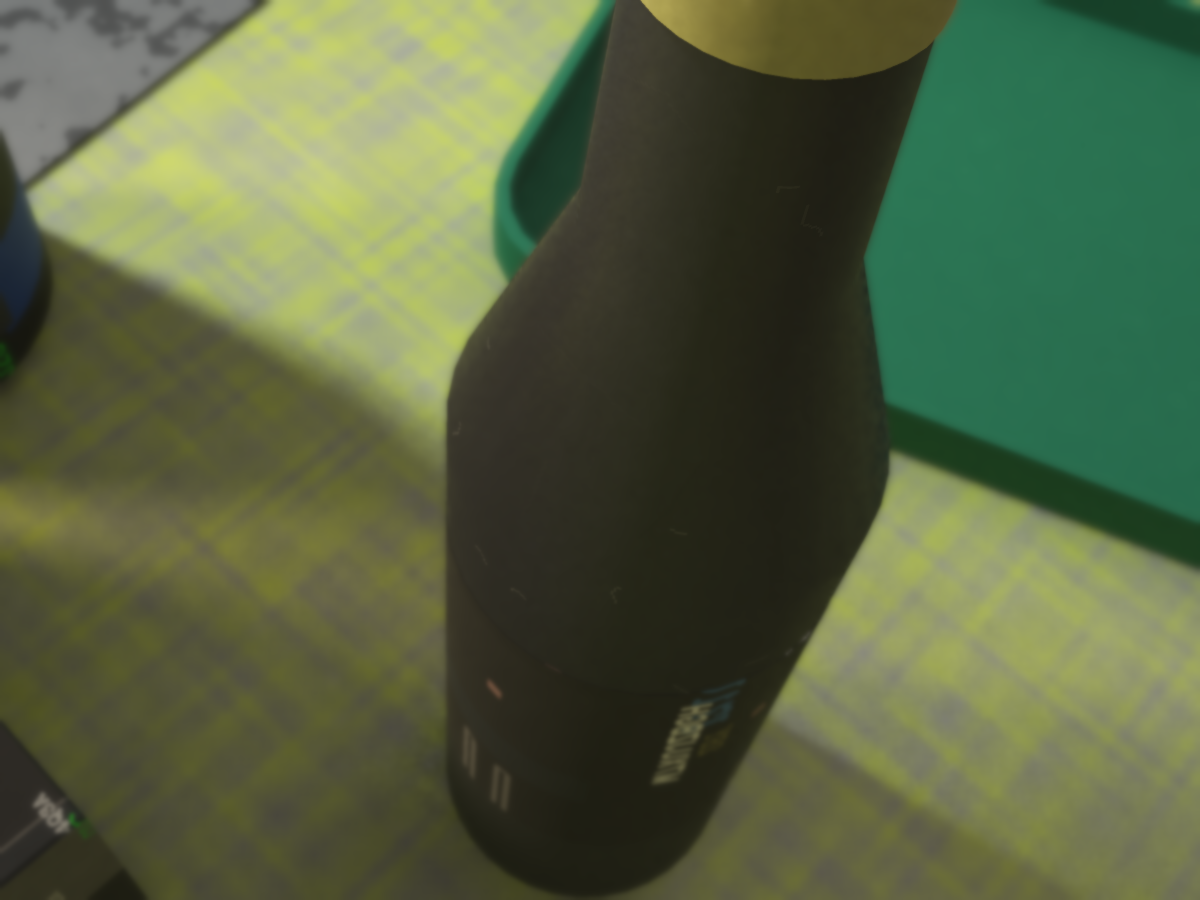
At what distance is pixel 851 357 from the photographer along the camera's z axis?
0.512 feet

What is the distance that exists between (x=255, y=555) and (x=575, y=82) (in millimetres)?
165

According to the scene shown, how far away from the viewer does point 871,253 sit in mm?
382

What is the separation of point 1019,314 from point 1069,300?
0.053 ft

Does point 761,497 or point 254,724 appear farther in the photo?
point 254,724

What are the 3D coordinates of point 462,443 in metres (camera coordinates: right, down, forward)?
(-0.017, -0.001, 0.177)

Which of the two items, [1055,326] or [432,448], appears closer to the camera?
[432,448]

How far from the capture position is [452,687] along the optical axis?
0.792 feet

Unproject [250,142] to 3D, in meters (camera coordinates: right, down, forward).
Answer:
(-0.097, -0.085, 0.386)

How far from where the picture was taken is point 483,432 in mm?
172

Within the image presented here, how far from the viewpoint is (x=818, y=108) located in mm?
118

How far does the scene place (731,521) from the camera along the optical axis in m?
0.16

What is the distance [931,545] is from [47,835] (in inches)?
8.23

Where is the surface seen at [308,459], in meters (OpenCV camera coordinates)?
(-0.070, 0.002, 0.336)

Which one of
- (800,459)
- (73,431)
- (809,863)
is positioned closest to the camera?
(800,459)

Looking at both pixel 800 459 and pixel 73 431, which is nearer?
pixel 800 459

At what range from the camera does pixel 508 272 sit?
36.6cm

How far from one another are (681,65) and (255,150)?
0.29m

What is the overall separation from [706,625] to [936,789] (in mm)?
159

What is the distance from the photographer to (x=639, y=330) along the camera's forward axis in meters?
0.15

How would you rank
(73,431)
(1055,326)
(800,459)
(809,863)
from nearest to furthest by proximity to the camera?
(800,459)
(809,863)
(73,431)
(1055,326)

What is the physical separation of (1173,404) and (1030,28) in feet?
0.46

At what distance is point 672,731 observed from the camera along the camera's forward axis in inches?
8.02
